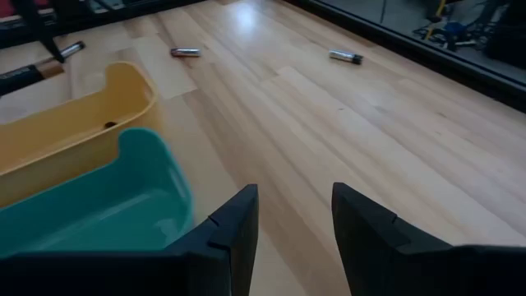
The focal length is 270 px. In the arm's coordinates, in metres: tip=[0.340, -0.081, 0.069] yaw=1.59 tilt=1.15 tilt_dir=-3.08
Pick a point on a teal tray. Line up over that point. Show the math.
Teal tray: pixel (119, 209)
Going straight down, the gripper lands at: (292, 273)
Gap right in the picture ≈ -0.128 m
Gap up in the picture ≈ 0.047 m
Picture right, in the arm's axes = (cos(yaw), sin(yaw)) = (cos(1.59), sin(1.59)) = (-0.019, 1.000)
Picture up, in the arm's axes = (-sin(yaw), cos(yaw)) = (-1.000, -0.019)
Move = gap right × picture right + gap up × picture up = -0.128 × (-0.019, 1.000) + 0.047 × (-1.000, -0.019) = (-0.045, -0.129) m
Goal = tip + move = (0.340, -0.081) + (-0.045, -0.129) = (0.295, -0.210) m
Distance to move = √((-0.045)² + (-0.129)²) = 0.137 m
Lined up before moving (within 0.02 m)? 0.137 ≥ 0.02, so no
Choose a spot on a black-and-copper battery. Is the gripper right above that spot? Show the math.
Black-and-copper battery: pixel (177, 53)
Going straight down, the gripper lands at: (292, 273)
Gap right in the picture ≈ -0.141 m
Gap up in the picture ≈ 0.300 m
Picture right, in the arm's axes = (cos(yaw), sin(yaw)) = (cos(1.59), sin(1.59)) = (-0.019, 1.000)
Picture up, in the arm's axes = (-sin(yaw), cos(yaw)) = (-1.000, -0.019)
Move = gap right × picture right + gap up × picture up = -0.141 × (-0.019, 1.000) + 0.300 × (-1.000, -0.019) = (-0.297, -0.147) m
Goal = tip + move = (0.340, -0.081) + (-0.297, -0.147) = (0.043, -0.228) m
Distance to move = √((-0.297)² + (-0.147)²) = 0.331 m
Lined up (within 0.02 m)? 0.331 ≥ 0.02, so no
